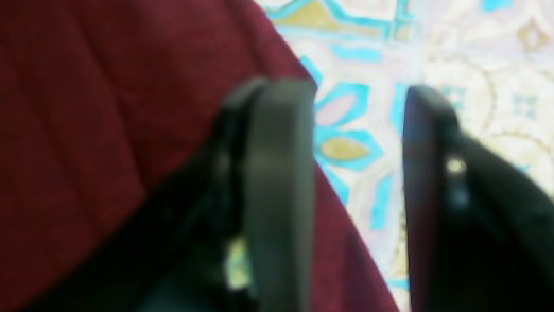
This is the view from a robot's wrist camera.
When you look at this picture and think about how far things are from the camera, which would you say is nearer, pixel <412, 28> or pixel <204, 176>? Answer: pixel <204, 176>
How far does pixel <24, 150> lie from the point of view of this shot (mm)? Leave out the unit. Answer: 220
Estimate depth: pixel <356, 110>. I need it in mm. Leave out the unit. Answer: 221
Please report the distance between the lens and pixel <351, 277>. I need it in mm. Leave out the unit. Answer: 202
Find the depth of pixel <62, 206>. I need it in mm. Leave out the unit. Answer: 214
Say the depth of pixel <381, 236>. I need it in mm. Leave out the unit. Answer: 210
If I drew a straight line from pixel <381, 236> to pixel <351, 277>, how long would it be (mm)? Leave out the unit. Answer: 19
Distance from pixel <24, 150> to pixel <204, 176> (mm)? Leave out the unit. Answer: 152
